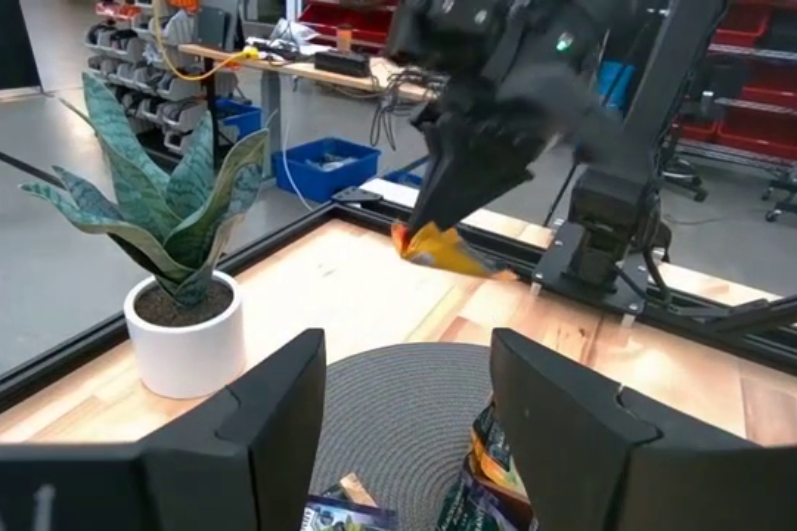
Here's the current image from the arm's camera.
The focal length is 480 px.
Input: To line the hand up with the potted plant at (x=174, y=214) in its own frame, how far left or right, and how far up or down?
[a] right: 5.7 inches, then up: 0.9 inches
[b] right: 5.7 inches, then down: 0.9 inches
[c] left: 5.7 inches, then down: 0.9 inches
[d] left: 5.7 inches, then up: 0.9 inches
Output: c
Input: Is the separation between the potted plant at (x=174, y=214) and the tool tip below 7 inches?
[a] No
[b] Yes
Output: a
